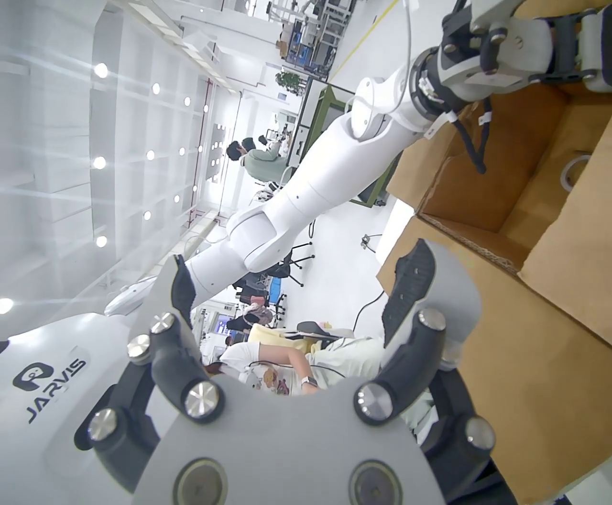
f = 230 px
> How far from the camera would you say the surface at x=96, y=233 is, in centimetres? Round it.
422 cm
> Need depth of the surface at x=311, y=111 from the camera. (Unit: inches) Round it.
69 in
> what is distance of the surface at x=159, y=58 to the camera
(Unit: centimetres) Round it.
461 cm
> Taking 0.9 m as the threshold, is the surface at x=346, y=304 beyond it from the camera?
Yes
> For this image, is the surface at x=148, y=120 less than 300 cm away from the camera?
No
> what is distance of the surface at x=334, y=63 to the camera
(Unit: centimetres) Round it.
468 cm
